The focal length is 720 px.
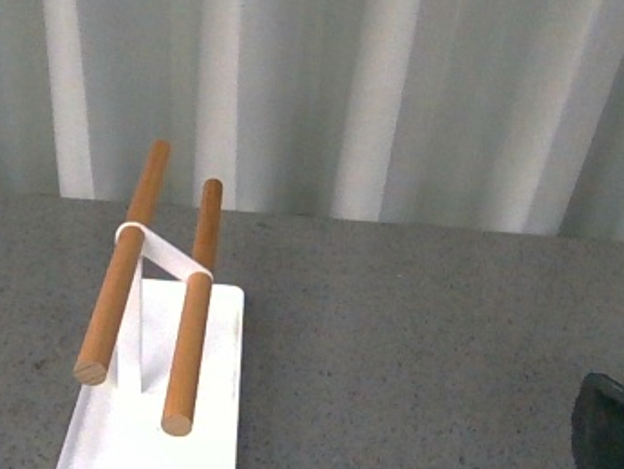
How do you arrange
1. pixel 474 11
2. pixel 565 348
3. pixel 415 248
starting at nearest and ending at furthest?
pixel 565 348 < pixel 474 11 < pixel 415 248

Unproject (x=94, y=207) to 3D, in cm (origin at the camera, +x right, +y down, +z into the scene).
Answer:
(-21.6, -2.7, 70.0)

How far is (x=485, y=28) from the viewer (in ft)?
2.200

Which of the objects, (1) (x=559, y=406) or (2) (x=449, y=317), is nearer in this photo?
(1) (x=559, y=406)

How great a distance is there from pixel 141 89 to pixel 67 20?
10.0 cm

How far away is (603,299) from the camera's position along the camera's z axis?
2.185 feet

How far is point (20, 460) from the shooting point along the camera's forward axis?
1.365 ft

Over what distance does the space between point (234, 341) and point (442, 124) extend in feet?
1.022

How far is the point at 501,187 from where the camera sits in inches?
29.48

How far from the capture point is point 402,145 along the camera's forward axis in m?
0.698

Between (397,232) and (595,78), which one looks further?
(397,232)

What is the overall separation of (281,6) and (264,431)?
1.188 feet

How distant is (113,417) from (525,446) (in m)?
0.271

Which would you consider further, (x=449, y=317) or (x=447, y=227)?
(x=447, y=227)

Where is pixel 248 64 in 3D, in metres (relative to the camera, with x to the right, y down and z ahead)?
(-0.057, -0.150, 0.641)

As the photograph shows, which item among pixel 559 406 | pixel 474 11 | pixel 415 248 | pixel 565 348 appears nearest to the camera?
pixel 559 406

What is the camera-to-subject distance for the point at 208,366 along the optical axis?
0.511 meters

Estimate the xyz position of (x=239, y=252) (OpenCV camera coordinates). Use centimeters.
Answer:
(-6.7, 1.7, 66.0)

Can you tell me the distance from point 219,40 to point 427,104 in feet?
0.654

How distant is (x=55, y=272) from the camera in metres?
0.593

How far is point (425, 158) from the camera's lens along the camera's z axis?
728mm

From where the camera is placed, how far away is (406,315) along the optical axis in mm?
606

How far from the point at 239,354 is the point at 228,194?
0.233m
